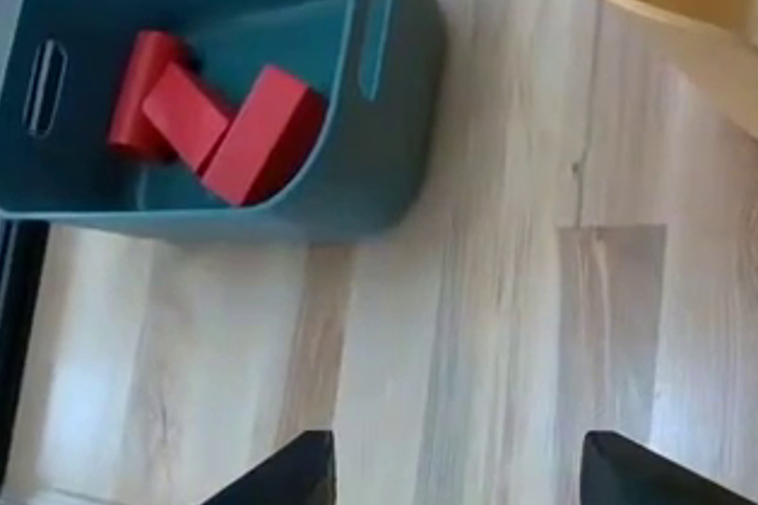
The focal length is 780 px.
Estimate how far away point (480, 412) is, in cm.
29.7
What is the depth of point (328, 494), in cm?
10.0
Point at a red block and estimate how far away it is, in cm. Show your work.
Location: (184, 109)
Endpoints: (164, 137), (212, 93)
Size in the image = sqrt((212 - 164)^2 + (137 - 93)^2) = 65 px
Physical size: about 3.2 cm
Depth = focal length * physical size / size in the image = 780 * 3.2 / 65 = 38.4 cm
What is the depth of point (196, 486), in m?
0.37
